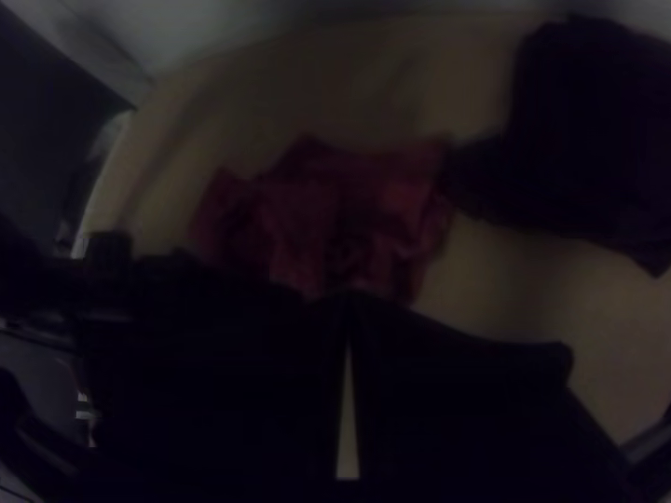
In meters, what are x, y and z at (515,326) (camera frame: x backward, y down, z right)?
(-0.213, 0.061, 0.136)

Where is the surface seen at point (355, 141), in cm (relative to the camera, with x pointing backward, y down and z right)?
(-33.1, -11.9, 2.1)

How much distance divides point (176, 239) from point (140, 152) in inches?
14.06

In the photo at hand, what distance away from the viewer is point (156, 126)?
625 millimetres

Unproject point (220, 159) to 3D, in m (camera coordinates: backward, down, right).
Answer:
(-0.441, -0.132, -0.173)

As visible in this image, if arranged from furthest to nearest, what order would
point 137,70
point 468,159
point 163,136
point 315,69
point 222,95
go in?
point 137,70 → point 163,136 → point 222,95 → point 315,69 → point 468,159

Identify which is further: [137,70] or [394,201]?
[137,70]

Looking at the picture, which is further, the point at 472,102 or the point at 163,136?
the point at 163,136

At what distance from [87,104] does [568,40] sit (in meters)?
2.007

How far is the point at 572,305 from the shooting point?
19.4 cm

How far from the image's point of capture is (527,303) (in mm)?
213

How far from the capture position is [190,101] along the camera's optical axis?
22.33 inches

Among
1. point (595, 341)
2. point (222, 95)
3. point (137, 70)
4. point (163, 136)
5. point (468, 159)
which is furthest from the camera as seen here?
point (137, 70)

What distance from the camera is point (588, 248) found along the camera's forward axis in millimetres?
196

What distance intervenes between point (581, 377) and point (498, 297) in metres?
0.100

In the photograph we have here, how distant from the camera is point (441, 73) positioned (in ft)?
0.993

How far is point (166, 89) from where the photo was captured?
0.682 metres

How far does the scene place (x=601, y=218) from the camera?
18.0cm

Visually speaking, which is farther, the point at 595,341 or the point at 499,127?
the point at 499,127

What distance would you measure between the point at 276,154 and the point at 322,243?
0.194 meters

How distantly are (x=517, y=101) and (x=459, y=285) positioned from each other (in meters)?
0.188

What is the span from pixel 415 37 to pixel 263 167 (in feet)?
0.859

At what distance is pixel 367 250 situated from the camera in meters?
0.232
